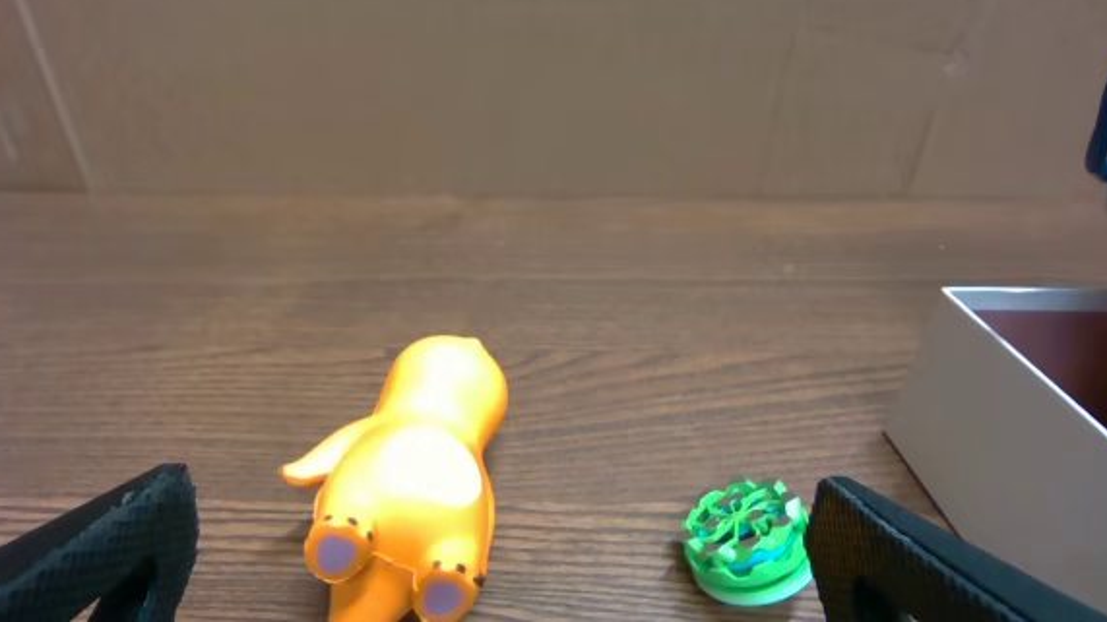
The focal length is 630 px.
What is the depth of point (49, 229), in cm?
54.7
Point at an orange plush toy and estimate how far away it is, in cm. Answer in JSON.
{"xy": [398, 543], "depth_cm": 20.9}
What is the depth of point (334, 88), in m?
0.56
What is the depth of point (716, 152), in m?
0.58
